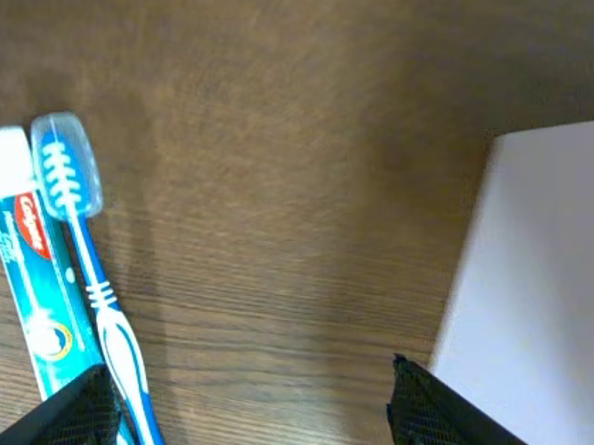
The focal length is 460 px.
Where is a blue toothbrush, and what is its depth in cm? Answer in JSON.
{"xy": [63, 152], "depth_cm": 16.0}
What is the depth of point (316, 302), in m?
0.202
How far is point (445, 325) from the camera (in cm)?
20.6
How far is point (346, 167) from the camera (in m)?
0.198
